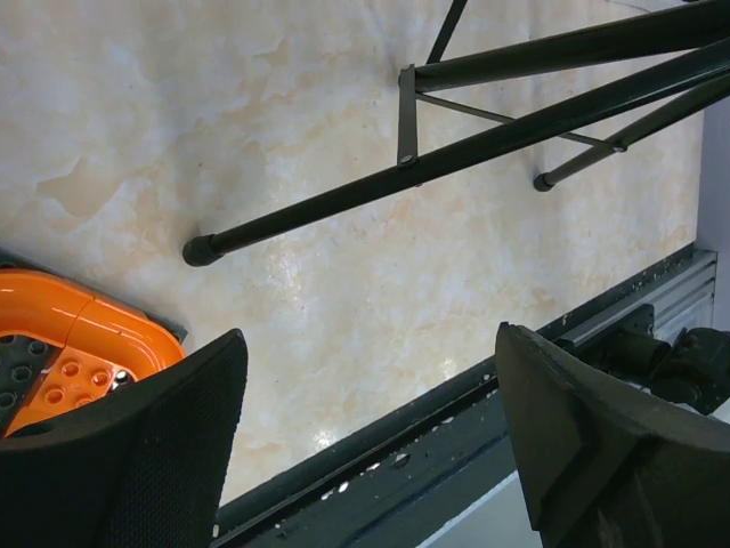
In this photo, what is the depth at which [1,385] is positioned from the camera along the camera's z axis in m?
0.267

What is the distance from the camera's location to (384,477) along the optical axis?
45.7cm

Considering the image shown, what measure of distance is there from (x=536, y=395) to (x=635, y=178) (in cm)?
60.1

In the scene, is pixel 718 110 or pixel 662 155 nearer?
pixel 662 155

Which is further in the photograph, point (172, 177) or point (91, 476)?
point (172, 177)

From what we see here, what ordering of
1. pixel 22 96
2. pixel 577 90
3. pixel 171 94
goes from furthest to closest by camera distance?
pixel 577 90, pixel 171 94, pixel 22 96

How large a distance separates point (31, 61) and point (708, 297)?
3.087 ft

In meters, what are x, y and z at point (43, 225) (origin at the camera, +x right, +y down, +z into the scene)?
(-0.178, -0.027, 0.275)

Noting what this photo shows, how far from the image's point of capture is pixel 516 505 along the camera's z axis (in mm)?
581

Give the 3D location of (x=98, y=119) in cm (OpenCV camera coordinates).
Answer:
(-15.0, -8.7, 28.0)

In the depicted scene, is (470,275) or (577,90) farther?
(577,90)

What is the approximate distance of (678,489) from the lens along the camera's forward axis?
0.060 m

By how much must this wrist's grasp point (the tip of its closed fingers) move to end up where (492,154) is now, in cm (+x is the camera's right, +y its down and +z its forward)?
(5.5, -7.4, 7.5)

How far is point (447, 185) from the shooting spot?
1.432 feet

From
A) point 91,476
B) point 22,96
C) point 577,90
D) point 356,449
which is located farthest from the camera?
point 577,90

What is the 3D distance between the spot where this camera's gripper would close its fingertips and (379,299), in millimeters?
268

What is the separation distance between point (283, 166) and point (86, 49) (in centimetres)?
13.1

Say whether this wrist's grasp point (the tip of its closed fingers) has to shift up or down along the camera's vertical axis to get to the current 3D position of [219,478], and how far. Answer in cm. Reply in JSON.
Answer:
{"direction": "down", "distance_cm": 3.0}

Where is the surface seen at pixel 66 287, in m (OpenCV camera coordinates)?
(-0.158, 0.007, 0.264)

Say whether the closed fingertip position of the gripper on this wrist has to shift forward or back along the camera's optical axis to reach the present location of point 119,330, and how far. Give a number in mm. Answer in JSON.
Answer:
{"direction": "forward", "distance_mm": 133}

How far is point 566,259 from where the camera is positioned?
0.559 m

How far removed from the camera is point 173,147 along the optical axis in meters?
0.305

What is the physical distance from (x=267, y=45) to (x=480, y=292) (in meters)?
0.296

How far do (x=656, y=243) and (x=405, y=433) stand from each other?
0.466 meters

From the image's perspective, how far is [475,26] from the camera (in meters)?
0.421

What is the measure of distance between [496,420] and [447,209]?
0.812ft

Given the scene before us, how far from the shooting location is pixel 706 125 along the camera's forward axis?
70.2cm
